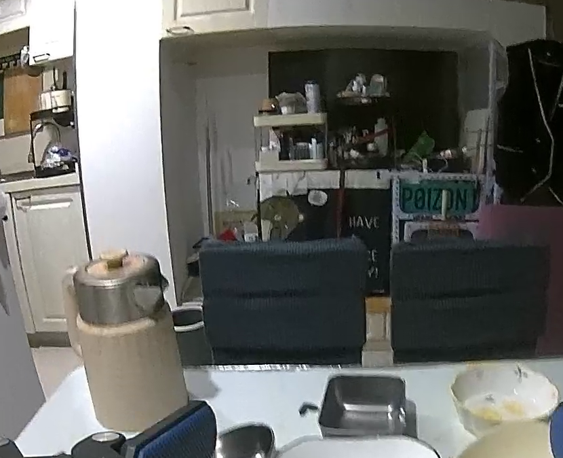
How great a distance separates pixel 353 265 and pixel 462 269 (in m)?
0.250

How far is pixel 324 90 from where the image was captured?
2.436 metres

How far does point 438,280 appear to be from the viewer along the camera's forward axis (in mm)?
1103

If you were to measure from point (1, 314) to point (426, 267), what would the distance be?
3.599 feet

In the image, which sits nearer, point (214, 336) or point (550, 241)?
point (214, 336)

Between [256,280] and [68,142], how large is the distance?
1858mm

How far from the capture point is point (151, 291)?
0.645 meters

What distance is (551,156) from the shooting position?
1.995 metres

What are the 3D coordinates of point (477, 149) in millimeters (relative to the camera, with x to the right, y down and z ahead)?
(881, -377, 2180)

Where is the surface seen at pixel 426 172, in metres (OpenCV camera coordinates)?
(0.645, -0.263, 2.219)

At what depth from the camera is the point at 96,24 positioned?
7.078ft

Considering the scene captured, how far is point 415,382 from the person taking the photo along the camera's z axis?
28.74 inches

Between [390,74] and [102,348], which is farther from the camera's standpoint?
[390,74]

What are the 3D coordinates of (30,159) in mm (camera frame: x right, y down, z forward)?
(-1456, -425, 2654)

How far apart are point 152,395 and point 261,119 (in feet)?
5.887

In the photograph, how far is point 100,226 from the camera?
2393 mm

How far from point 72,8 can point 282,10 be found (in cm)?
104.8

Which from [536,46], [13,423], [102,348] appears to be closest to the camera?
[102,348]

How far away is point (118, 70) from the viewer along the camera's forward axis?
2.200 metres

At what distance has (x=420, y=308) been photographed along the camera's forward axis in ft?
3.677

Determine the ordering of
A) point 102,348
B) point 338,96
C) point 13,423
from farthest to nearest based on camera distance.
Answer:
point 338,96 > point 13,423 > point 102,348

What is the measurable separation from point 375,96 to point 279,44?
592 mm

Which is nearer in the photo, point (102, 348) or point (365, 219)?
point (102, 348)
